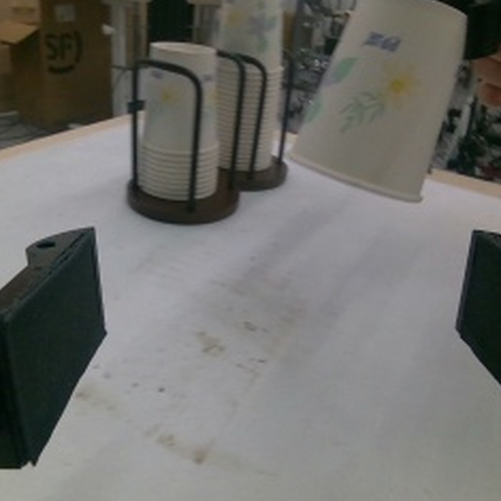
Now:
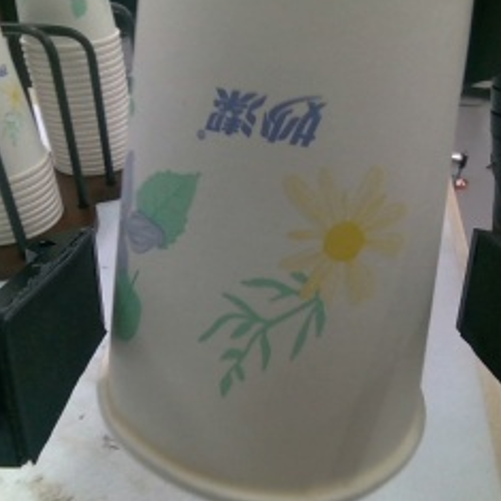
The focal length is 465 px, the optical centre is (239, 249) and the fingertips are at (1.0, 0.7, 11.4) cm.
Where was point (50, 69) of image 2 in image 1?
[235, 85]
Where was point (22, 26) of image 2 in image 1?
[225, 53]
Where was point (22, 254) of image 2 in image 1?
[190, 208]
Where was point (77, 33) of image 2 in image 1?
[260, 63]
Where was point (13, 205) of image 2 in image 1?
[195, 171]
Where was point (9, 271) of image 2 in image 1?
[180, 217]
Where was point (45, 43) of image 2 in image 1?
[240, 66]
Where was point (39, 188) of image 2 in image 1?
[211, 164]
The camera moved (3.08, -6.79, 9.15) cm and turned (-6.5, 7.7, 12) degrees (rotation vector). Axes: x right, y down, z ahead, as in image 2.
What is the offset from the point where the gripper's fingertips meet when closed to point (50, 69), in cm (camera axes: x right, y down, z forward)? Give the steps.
In image 1: (235, 85)
Lens distortion: small
Without the rotation = (235, 85) rotated by (6.5, -7.7, -12) degrees = (129, 32)
Disparity in x = 129 - 50 = 79 px
Pixels from centre = 129 - 239 = -110 px
Depth = (focal length · move right - pixels from centre · move ahead) / disparity = (465 · 3.08 - (-110) · 9.15) / 79 = (1432.2 - (-1006.5)) / 79 = 2438.7 / 79 = 30.9 cm
Right of the camera ≈ -12.7 cm
Down from the camera ≈ -12.1 cm
From the fingertips = (right, down, depth) - fingertips = (-12.7, -12.1, 30.9) - (1.0, 0.7, 11.4) = (-13.7, -12.8, 19.5) cm
Between the fingers? no
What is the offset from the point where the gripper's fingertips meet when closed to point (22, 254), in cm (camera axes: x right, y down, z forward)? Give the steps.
In image 1: (190, 208)
Lens distortion: small
Without the rotation = (190, 208) rotated by (6.5, -7.7, -12) degrees = (111, 171)
Disparity in x = 111 - 22 = 89 px
Pixels from centre = 111 - 239 = -128 px
Depth = (focal length · move right - pixels from centre · move ahead) / disparity = (465 · 3.08 - (-128) · 9.15) / 89 = (1432.2 - (-1171.2)) / 89 = 2603.4 / 89 = 29.3 cm
Right of the camera = (x - centre x) · depth / focal length = (22 - 239) · 29.3 / 465 = -13.7 cm
Down from the camera = (y - centre y) · depth / focal length = (254 - 249) · 29.3 / 465 = 0.3 cm
From the fingertips = (right, down, depth) - fingertips = (-13.7, 0.3, 29.3) - (1.0, 0.7, 11.4) = (-14.7, -0.4, 17.9) cm
Between the fingers? no
